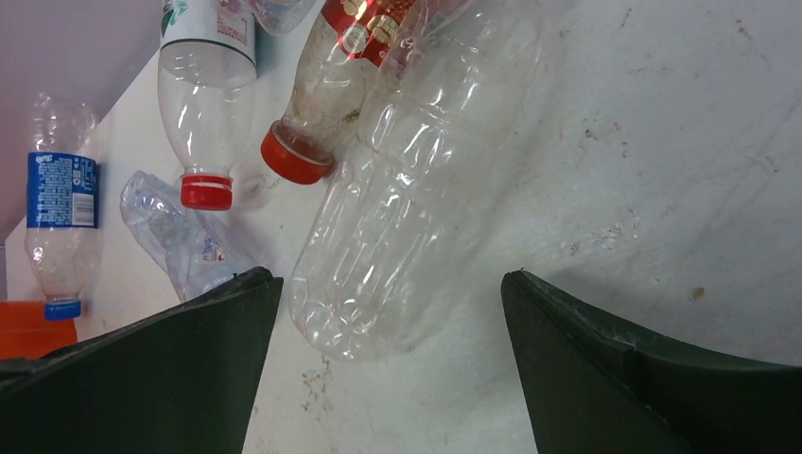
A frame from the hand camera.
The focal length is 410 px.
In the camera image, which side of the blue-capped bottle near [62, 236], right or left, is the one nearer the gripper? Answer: Right
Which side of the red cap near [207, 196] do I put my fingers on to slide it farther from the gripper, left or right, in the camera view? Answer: Right
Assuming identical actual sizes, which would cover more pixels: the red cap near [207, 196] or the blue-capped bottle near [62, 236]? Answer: The red cap
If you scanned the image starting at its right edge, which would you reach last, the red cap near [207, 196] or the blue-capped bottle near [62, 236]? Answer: The blue-capped bottle
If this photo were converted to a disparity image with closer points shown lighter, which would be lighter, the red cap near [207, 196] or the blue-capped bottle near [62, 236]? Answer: The red cap
